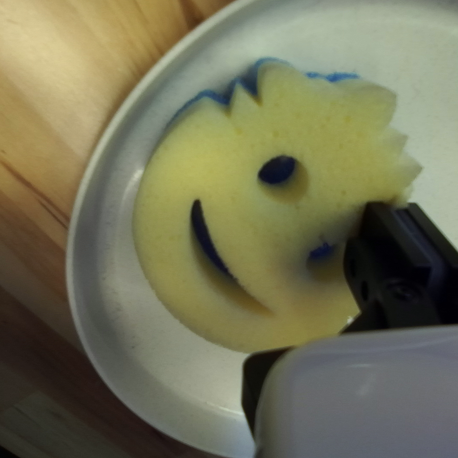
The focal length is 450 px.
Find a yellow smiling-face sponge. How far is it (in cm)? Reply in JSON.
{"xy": [328, 128], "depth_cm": 14.6}
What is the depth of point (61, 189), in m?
0.186
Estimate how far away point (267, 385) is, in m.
0.077
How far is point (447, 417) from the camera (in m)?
0.065
